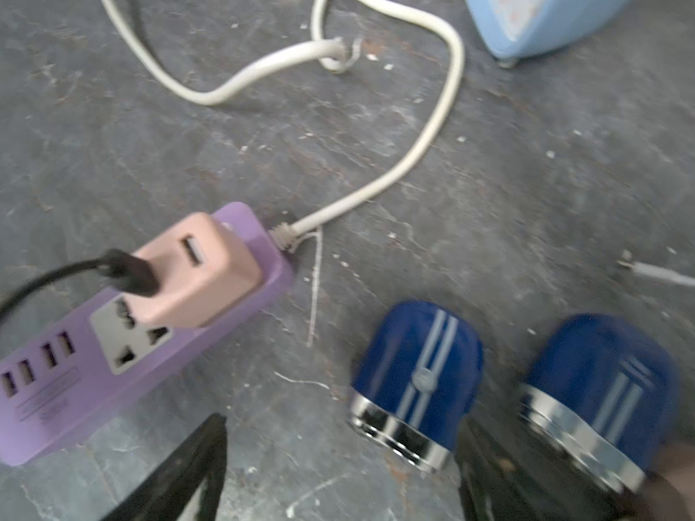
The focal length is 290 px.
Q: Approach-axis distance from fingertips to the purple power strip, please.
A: 1.4 in
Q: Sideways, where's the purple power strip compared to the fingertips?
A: Left: 5.1 in
